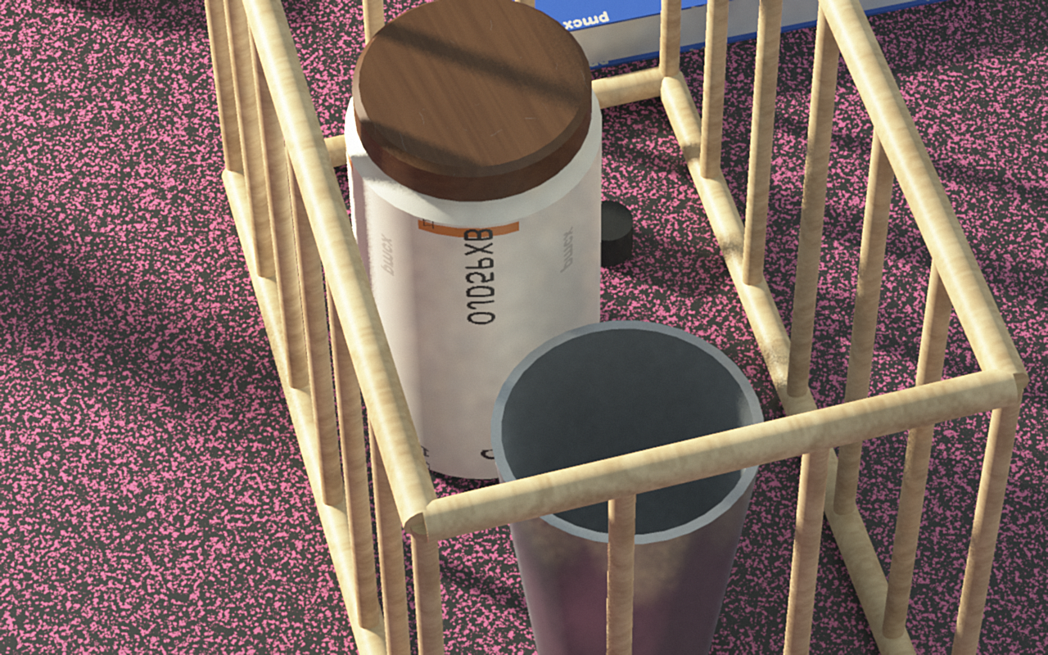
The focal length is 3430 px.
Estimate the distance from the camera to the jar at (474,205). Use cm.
The camera is 97.1 cm from the jar at (474,205).
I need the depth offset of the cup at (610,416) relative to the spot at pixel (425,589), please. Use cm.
Approximately 15.7 cm.
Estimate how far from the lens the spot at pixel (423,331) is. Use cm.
The depth is 101.8 cm.
